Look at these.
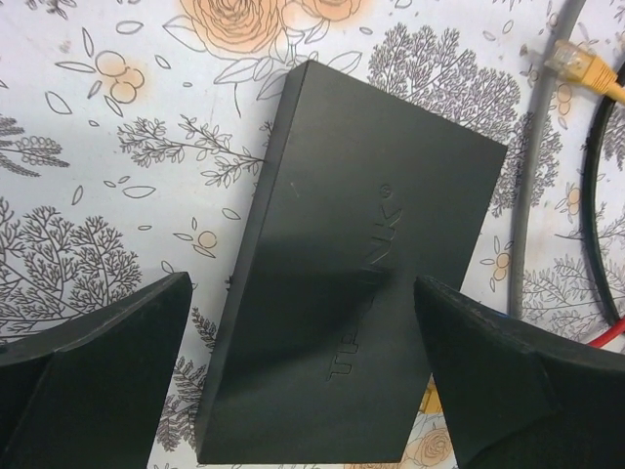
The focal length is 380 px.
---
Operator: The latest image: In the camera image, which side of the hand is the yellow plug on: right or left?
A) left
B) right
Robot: B
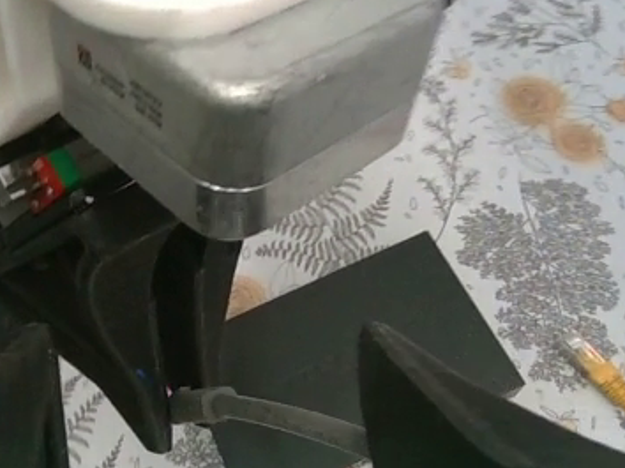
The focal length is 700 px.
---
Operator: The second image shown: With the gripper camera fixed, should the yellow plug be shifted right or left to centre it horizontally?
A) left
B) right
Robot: A
